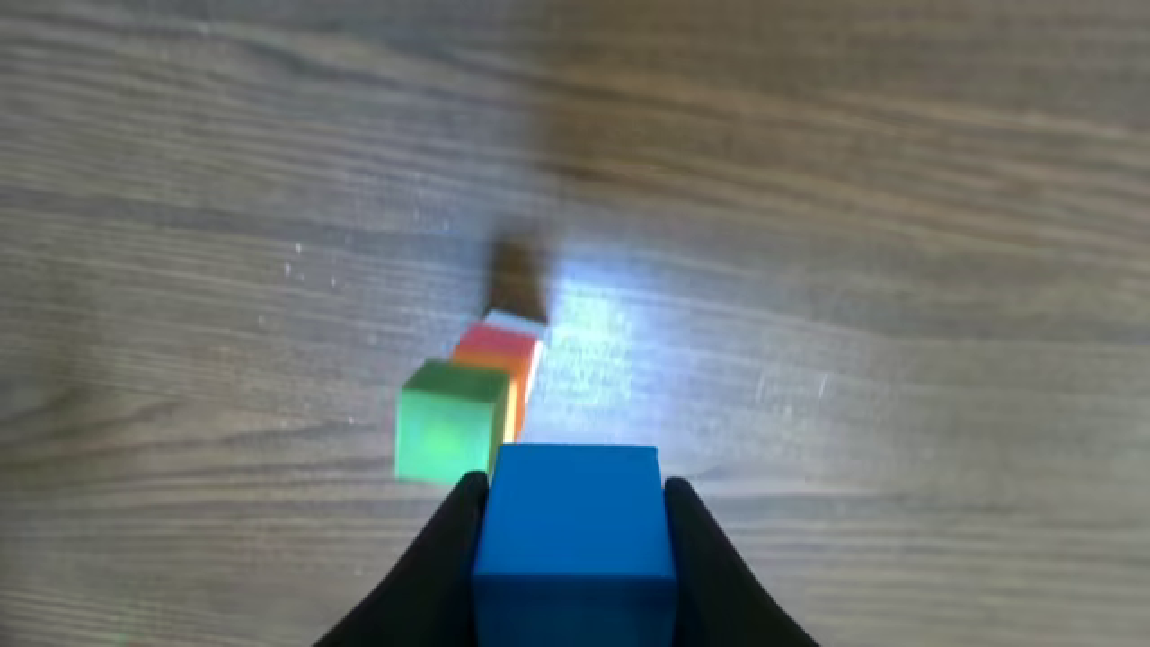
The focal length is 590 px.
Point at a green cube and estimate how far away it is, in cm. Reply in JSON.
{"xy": [453, 398], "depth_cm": 15.8}
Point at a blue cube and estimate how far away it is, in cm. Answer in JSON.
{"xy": [572, 572], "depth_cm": 7.2}
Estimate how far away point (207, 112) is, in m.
0.241
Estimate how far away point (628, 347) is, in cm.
25.6
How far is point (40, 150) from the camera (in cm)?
24.9
